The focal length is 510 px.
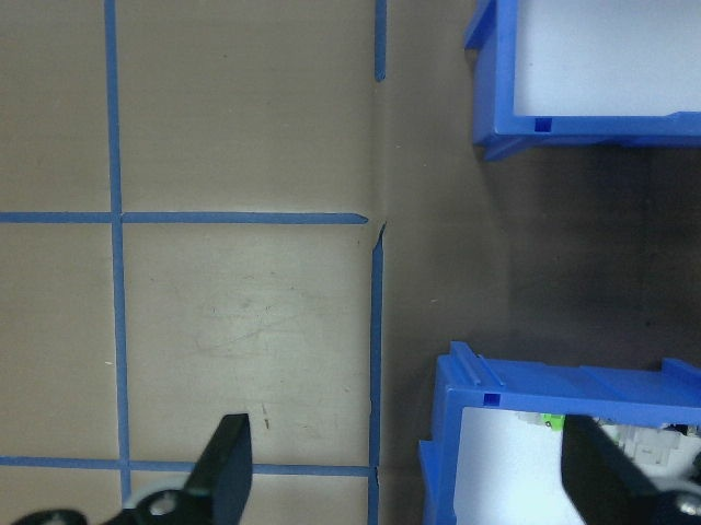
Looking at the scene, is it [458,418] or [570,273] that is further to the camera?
[570,273]

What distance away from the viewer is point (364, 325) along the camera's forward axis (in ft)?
1.523

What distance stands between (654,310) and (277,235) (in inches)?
13.53

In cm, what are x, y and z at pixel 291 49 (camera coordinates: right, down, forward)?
(-5.5, -18.8, 44.5)

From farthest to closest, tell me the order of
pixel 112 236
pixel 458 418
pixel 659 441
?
pixel 112 236, pixel 659 441, pixel 458 418

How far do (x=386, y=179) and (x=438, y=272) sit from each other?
0.315 ft

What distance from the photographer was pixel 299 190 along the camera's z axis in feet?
1.496

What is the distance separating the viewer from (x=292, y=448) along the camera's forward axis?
0.479 meters

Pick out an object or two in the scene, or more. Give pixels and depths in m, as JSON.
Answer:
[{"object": "button box", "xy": [449, 438], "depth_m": 0.343}]

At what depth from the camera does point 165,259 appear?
46.7 cm

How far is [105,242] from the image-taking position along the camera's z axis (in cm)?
46.8

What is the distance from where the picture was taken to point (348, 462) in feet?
1.566

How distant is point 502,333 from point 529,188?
13.1 centimetres

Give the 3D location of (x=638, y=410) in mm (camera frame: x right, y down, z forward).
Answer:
(183, 95, 326)

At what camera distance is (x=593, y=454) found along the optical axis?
4.75 inches

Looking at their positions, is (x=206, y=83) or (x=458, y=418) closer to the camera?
(x=458, y=418)

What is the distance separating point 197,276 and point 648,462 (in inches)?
16.47

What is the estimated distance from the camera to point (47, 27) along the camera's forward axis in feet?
1.486
